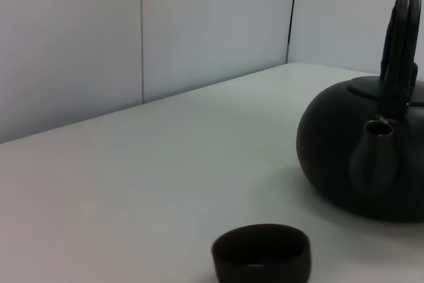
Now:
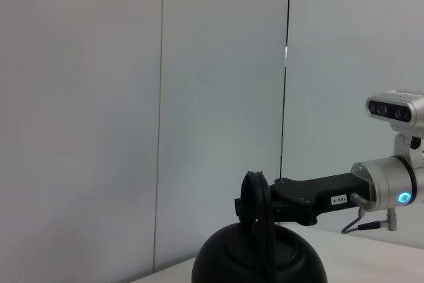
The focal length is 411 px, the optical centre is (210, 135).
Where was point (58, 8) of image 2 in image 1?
out of view
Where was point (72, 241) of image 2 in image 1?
[35, 57]
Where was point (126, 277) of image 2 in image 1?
[110, 106]
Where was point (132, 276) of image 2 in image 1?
[118, 106]
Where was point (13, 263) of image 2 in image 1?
out of view
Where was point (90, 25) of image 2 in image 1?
out of view
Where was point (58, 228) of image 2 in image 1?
[12, 38]
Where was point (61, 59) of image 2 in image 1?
out of view
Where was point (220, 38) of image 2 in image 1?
out of view
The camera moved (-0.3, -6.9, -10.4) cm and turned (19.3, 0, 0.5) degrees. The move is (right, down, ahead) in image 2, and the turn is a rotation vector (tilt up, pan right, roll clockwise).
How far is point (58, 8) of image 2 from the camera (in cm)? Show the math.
Match in image 1: out of view, so can't triangulate
Depth ≈ 48.8 cm
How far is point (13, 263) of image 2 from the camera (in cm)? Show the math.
Match in image 1: out of view, so can't triangulate
Depth ≈ 46.7 cm
